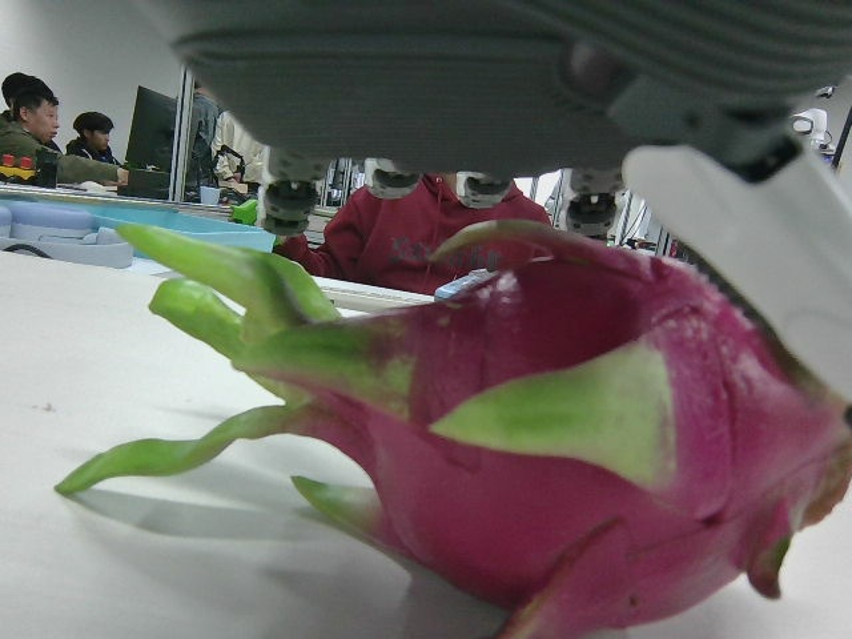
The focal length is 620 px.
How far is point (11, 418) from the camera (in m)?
0.245
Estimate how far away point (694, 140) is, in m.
0.076
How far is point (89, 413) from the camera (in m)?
0.262
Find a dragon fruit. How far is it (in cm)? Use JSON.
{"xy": [581, 438], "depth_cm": 11.4}
